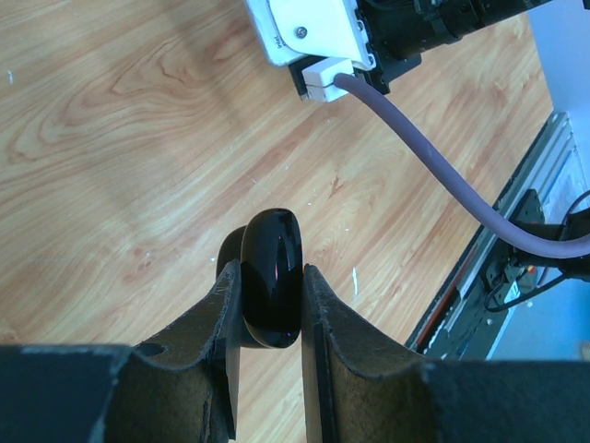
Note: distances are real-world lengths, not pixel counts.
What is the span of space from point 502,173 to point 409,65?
1.271 ft

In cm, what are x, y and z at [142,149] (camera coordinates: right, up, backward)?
(-10.7, 5.1, -27.4)

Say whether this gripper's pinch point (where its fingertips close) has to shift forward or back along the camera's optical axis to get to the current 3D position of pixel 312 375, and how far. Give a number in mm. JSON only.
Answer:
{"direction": "back", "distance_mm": 50}

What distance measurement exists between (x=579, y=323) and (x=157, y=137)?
0.871 metres

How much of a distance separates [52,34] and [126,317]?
187mm

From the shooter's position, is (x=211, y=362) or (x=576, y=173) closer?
(x=211, y=362)

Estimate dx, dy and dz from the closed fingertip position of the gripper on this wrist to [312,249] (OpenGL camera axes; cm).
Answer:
(2.4, -0.7, -22.3)

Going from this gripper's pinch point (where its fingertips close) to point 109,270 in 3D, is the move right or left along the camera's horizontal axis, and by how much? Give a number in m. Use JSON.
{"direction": "left", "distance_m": 0.117}

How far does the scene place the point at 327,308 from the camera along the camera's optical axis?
103 millimetres

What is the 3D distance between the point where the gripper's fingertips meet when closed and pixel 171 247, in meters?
0.162

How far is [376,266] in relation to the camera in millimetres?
427

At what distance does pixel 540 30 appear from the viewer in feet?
2.219

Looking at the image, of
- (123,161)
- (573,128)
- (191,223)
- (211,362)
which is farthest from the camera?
(573,128)

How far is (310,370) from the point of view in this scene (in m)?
0.108

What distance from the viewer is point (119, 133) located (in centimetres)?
26.5

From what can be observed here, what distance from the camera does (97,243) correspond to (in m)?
0.256

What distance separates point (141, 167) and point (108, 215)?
0.132 ft

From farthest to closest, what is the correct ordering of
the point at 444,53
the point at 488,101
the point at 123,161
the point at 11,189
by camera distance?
1. the point at 488,101
2. the point at 444,53
3. the point at 123,161
4. the point at 11,189

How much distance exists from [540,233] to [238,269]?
22.20 inches

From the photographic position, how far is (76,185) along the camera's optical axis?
24.8 centimetres

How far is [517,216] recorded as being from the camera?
0.610 m

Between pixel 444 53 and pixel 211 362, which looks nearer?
pixel 211 362

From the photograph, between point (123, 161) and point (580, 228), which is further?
point (580, 228)

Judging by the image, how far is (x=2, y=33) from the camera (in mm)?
223

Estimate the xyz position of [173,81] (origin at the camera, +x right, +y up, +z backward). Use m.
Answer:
(-0.089, 0.102, -0.288)

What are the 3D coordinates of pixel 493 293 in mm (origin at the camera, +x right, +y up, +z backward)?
(278, -102, -569)

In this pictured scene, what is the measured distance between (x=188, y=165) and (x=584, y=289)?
854 millimetres
